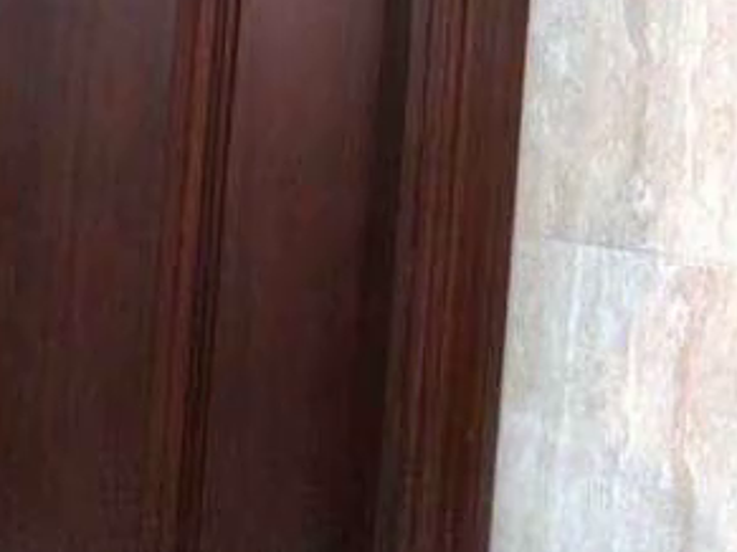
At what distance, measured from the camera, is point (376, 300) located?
1.980 feet

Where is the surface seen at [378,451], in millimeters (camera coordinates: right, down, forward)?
(7, 93, 579)

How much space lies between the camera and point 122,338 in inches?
24.25

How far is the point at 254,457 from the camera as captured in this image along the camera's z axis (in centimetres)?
63.4

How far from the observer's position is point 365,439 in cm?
60.4

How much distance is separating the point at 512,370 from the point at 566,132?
0.131 m

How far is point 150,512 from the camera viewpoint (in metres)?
0.618

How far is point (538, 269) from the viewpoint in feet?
1.904

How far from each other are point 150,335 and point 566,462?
1.029 feet

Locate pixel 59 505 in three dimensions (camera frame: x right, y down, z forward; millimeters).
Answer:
(-234, 130, 603)

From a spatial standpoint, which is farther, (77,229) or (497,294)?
(77,229)

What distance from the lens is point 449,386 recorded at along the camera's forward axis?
0.550 metres

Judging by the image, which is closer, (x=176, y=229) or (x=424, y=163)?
(x=424, y=163)

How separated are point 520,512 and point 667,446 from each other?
0.375ft

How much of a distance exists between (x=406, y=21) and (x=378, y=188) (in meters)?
0.095

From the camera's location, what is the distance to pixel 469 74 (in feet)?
1.826

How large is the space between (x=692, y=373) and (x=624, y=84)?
162 mm

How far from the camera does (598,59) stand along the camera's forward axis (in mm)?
594

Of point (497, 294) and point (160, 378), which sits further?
point (160, 378)

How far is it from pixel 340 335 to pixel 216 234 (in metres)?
0.114

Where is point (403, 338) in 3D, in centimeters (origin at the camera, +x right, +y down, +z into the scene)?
(2.4, 3.2, 56.3)
